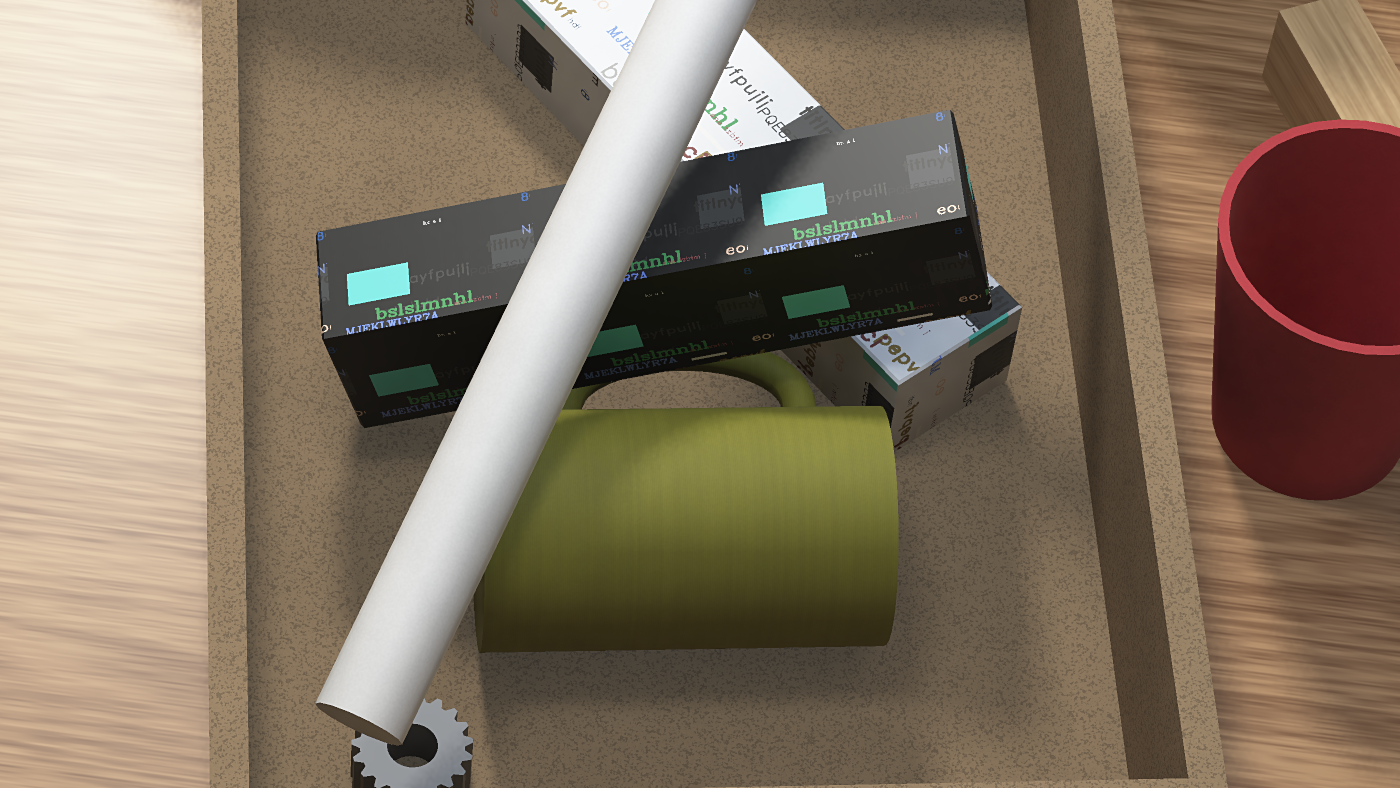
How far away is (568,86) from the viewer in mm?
1450

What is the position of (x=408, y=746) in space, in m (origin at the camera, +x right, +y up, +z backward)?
(-0.079, -0.095, -1.333)

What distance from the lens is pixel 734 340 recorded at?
136.0cm

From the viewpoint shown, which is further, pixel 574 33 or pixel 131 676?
pixel 574 33

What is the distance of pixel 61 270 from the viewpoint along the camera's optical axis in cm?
142.6

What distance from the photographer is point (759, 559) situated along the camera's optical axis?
1.317 metres

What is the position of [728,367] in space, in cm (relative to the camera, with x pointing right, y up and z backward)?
(0.8, 0.7, -138.6)

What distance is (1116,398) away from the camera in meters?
1.361

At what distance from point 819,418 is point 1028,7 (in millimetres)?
216

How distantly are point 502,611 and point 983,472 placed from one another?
164 millimetres

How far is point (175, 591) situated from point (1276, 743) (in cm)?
30.7

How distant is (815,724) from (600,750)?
0.060 meters

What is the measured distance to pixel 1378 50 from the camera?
4.820 feet

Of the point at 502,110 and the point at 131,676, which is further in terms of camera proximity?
the point at 502,110

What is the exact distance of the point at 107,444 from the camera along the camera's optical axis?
4.567 ft

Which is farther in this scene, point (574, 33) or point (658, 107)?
point (574, 33)

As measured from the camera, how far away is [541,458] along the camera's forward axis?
1317 millimetres
